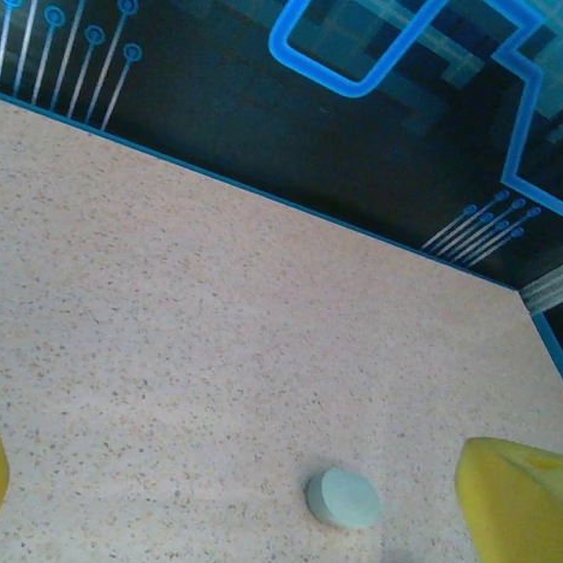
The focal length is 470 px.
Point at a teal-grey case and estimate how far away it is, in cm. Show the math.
Position in the image: (344, 497)
Opposite edges: (343, 468), (343, 528)
Size in the image = 528 - 468 = 60 px
Real size ≈ 4.4 cm
Distance = focal length × real size / size in the image = 470 × 4.4 / 60 = 34.5 cm
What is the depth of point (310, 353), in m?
0.472
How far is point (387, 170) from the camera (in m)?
0.595
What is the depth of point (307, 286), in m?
0.526
